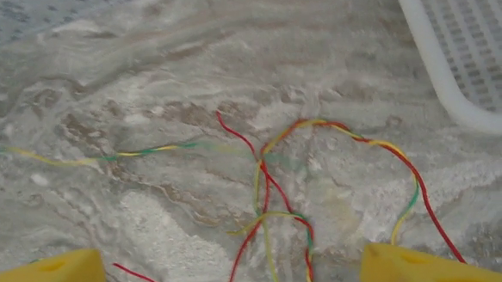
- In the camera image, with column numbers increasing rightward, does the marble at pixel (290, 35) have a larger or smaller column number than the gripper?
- larger
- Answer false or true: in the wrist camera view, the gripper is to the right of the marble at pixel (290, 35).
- false
